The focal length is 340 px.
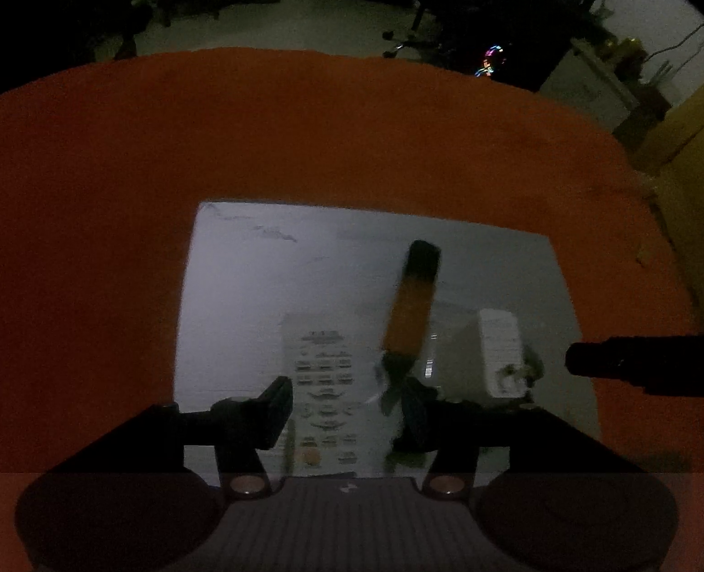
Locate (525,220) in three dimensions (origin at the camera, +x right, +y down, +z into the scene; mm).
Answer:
(217, -85, 380)

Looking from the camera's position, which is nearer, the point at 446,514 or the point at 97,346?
the point at 446,514

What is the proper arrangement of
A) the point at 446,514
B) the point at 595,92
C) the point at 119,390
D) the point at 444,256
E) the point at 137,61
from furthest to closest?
the point at 595,92
the point at 137,61
the point at 444,256
the point at 119,390
the point at 446,514

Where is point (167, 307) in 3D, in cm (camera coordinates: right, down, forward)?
(-14.5, 1.5, 23.8)

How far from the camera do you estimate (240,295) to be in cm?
22.3

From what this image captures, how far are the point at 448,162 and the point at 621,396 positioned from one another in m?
0.36

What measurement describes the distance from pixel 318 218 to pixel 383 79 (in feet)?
1.15

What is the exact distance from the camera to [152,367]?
0.21m

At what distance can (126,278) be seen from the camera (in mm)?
239

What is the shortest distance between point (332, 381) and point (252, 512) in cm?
16.6

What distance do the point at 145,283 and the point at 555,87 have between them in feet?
4.18

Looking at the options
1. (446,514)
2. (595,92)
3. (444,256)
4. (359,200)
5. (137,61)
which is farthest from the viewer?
(595,92)

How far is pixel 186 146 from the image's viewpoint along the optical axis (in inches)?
12.60

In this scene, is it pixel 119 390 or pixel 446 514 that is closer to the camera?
pixel 446 514

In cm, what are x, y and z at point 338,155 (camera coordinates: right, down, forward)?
(-1.5, -14.5, 35.6)

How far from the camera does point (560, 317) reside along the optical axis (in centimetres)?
28.4

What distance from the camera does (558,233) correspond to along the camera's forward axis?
1.274 feet

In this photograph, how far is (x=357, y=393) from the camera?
0.21 m

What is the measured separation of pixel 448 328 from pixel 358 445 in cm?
11.1

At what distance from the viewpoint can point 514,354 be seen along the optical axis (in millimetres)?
182

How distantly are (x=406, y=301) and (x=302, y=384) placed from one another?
0.09m

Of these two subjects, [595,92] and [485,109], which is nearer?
[485,109]

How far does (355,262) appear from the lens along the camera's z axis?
0.25 metres
